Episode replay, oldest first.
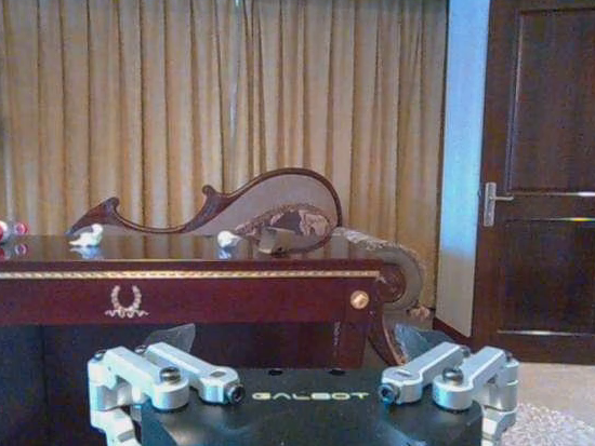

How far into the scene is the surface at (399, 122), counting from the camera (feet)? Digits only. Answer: 10.5
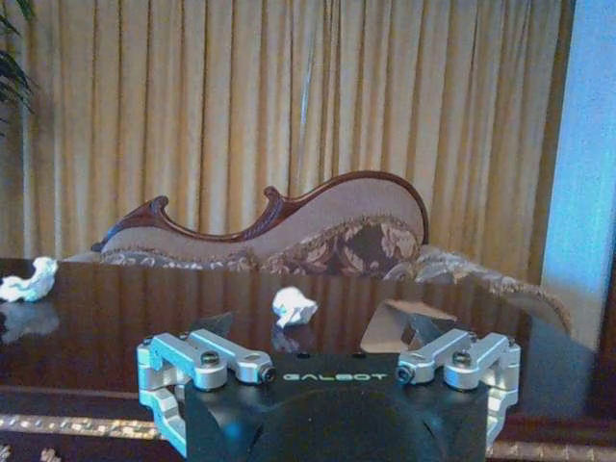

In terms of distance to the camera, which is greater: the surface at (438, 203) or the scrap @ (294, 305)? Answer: surface at (438, 203)
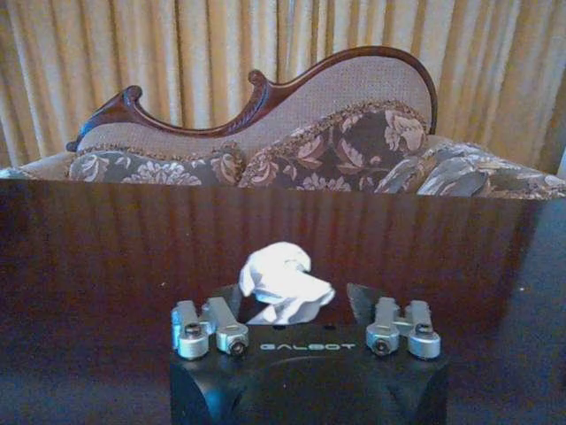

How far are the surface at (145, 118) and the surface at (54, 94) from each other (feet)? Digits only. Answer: 3.0
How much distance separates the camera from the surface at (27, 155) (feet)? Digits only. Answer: 7.1
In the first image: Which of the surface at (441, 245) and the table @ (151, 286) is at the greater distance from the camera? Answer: surface at (441, 245)
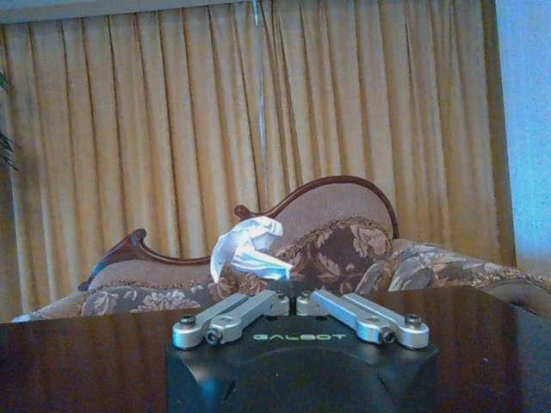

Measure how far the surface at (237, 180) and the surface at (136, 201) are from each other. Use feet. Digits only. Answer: 2.3
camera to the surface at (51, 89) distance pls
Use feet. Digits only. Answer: 7.4
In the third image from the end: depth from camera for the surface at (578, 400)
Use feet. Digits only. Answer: 1.1
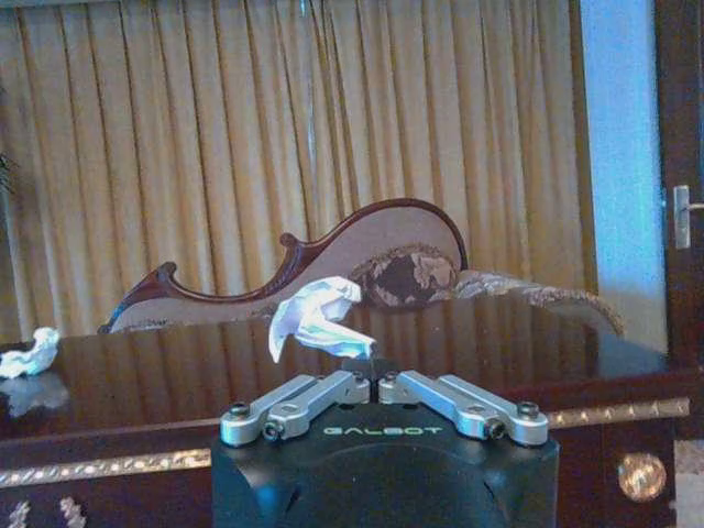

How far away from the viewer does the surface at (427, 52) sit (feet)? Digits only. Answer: 8.0
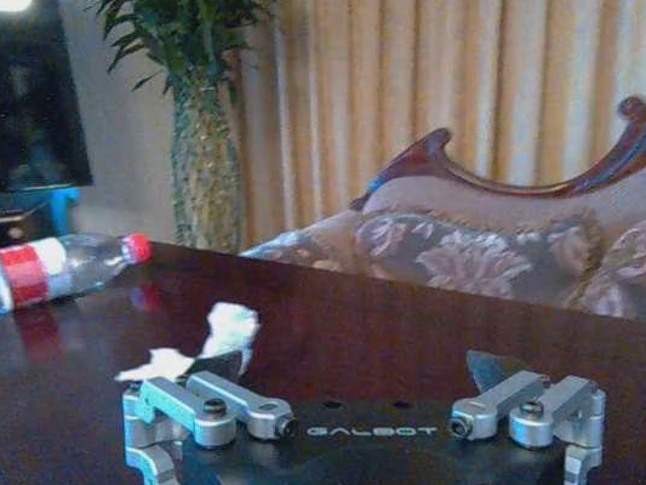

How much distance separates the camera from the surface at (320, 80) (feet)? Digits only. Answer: 7.7
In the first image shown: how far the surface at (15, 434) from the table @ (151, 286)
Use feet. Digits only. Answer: 2.8
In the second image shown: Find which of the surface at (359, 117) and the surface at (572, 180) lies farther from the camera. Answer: surface at (359, 117)
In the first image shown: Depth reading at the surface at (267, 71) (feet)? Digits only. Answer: 9.9
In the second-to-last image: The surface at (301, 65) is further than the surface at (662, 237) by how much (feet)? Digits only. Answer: 2.4
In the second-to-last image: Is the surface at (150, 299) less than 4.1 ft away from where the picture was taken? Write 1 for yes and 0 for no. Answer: 0
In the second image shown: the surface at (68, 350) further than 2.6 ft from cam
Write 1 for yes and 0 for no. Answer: 0
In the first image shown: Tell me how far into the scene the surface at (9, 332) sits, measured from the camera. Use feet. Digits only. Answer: 4.1
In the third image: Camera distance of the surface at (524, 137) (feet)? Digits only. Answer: 6.8
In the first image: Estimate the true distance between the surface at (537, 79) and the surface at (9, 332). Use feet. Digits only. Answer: 8.6
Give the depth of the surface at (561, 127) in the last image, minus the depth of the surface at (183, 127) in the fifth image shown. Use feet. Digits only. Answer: -1.8
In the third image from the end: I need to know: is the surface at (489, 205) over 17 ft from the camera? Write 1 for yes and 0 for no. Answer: 0
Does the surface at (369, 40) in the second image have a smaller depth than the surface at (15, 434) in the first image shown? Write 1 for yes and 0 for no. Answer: 0
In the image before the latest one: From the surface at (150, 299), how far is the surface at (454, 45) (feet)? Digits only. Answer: 7.0
